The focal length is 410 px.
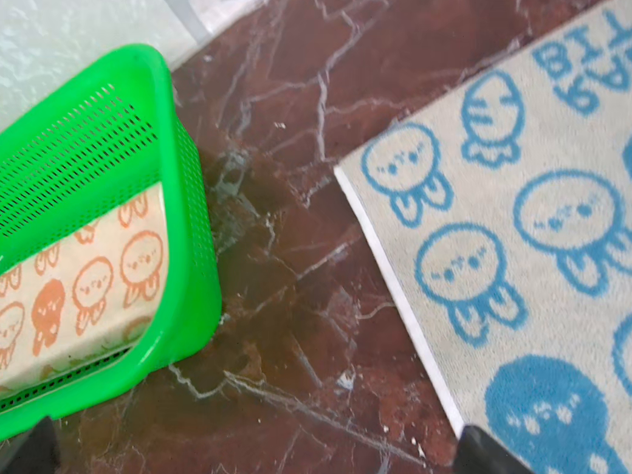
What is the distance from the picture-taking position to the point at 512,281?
25.1 cm

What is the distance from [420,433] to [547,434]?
60 millimetres

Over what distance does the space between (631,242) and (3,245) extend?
1.855ft

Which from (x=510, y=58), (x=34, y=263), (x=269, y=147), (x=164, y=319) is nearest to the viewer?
(x=164, y=319)

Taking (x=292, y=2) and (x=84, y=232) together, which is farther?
(x=292, y=2)

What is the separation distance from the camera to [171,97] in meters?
0.279

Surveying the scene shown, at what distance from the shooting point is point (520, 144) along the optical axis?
0.903 feet

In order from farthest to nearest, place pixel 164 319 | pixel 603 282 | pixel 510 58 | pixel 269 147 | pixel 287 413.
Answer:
pixel 269 147, pixel 510 58, pixel 287 413, pixel 603 282, pixel 164 319

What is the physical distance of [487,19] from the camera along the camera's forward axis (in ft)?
1.032

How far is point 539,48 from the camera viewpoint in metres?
0.290

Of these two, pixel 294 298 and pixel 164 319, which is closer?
pixel 164 319

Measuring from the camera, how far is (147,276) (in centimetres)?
33.0

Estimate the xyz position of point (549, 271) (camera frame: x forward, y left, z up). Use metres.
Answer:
(0.247, -0.124, -0.017)

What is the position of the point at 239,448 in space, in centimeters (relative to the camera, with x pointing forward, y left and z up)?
(27.8, 5.4, -13.3)

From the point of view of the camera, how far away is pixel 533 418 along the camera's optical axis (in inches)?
9.02

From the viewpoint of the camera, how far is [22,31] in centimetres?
38.4

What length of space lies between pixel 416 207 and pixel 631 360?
0.414 feet

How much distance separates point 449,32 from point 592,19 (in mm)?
84

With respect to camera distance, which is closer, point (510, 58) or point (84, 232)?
point (510, 58)

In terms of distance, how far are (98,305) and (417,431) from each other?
26.5 centimetres

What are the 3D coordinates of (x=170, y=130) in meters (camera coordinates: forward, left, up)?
(0.261, 0.098, 0.067)

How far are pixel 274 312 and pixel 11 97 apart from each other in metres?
0.410

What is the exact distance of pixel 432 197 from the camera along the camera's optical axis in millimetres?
283
